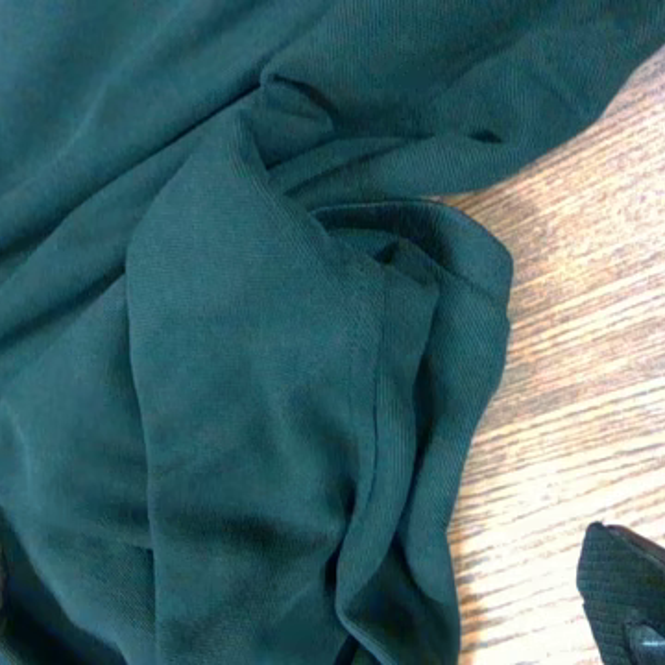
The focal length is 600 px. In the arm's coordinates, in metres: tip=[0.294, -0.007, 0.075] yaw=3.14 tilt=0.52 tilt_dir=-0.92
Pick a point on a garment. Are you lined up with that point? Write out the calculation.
Garment: pixel (122, 159)
Spot straight below the gripper: (392, 453)
Error right in the image ≈ -0.096 m
Error up in the image ≈ 0.091 m
Image right, in the arm's axes = (cos(yaw), sin(yaw)) = (cos(3.14), sin(3.14)) = (-1.000, 0.002)
Image up, in the arm's axes = (-sin(yaw), cos(yaw)) = (-0.002, -1.000)
Move = error right × image right + error up × image up = -0.096 × (-1.000, 0.002) + 0.091 × (-0.002, -1.000) = (0.096, -0.091) m
Target = tip + move = (0.294, -0.007) + (0.096, -0.091) = (0.390, -0.098) m
Length of the move = √(0.096² + (-0.091)²) = 0.132 m
Lined up (within 0.02 m)? 0.132 ≥ 0.02, so no
